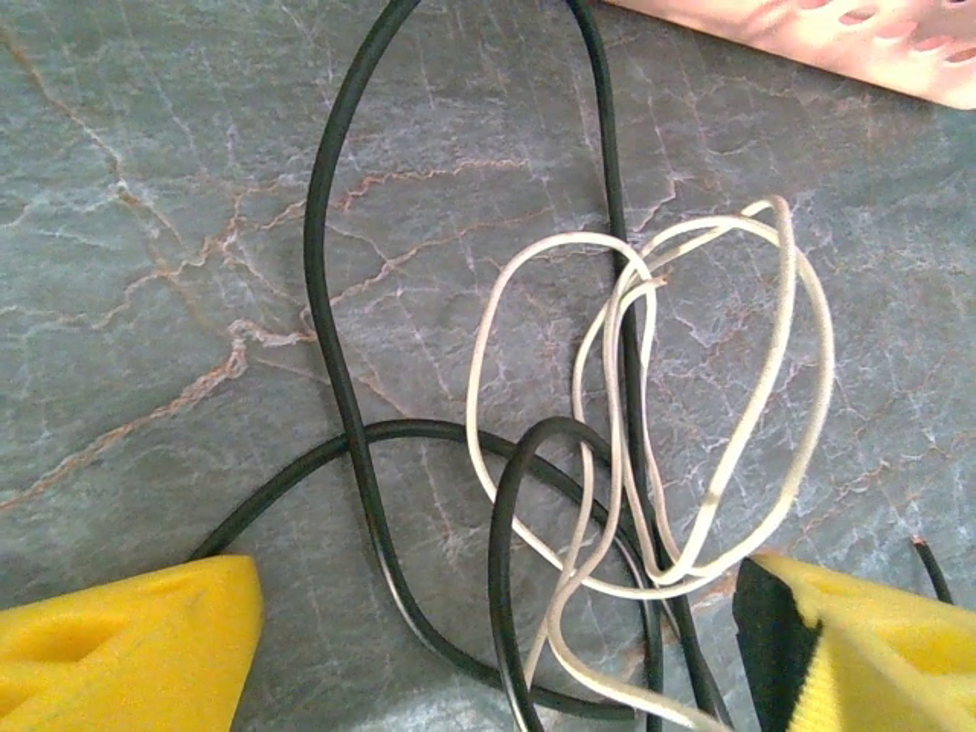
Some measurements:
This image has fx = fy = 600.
<question>Figure out the distance from the fingertips to the perforated pink plastic basket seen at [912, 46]. No need to be exact.</question>
<answer>7 in</answer>
